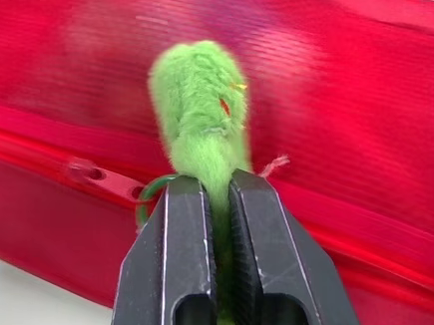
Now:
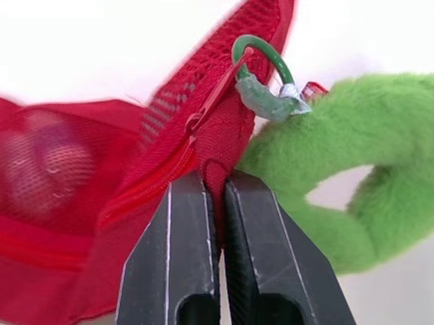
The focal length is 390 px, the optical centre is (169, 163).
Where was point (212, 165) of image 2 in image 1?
moved
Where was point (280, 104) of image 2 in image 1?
moved
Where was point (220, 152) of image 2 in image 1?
moved
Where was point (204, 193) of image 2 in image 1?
on the gripper
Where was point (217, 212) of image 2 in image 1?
on the gripper
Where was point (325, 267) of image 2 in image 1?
on the gripper
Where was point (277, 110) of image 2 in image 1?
moved
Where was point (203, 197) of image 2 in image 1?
on the gripper
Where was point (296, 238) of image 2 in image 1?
on the gripper
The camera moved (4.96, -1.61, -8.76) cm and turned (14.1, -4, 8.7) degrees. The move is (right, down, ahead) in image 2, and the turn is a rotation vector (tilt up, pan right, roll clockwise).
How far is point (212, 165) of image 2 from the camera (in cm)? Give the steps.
Match in image 1: it moved, so can't triangulate
Estimated depth ≈ 8.9 cm
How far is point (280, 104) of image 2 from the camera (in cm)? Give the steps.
Match in image 1: it moved, so can't triangulate
Estimated depth ≈ 9.4 cm
